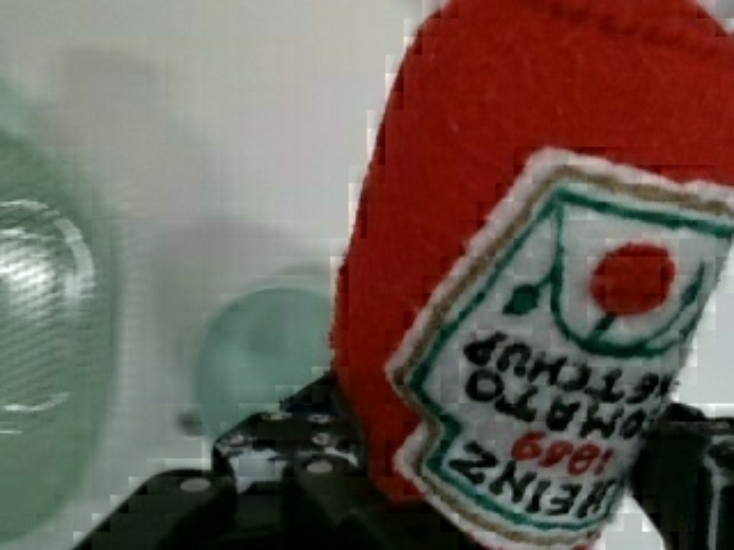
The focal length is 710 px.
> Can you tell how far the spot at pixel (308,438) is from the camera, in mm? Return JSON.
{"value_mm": 119}
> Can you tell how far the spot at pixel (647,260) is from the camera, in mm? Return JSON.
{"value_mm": 102}
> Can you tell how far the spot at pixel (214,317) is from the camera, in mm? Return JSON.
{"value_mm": 409}
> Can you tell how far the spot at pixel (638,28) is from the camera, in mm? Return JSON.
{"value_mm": 94}
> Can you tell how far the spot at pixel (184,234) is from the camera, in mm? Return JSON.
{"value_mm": 411}
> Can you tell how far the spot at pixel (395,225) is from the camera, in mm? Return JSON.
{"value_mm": 111}
